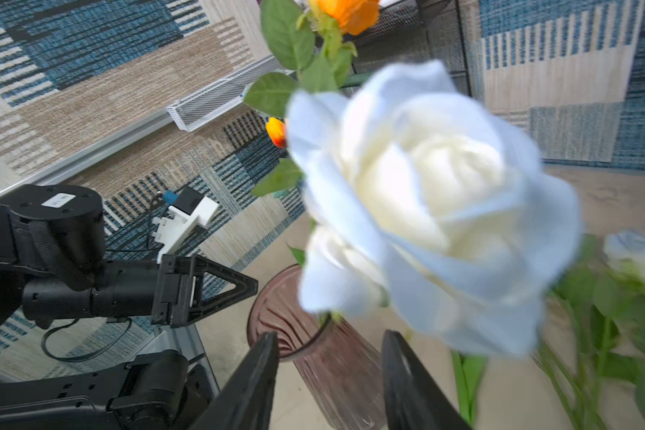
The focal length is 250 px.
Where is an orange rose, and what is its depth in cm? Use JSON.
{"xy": [343, 2], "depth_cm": 19.3}
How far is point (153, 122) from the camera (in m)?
0.54
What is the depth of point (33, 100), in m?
0.45
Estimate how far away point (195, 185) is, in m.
0.65
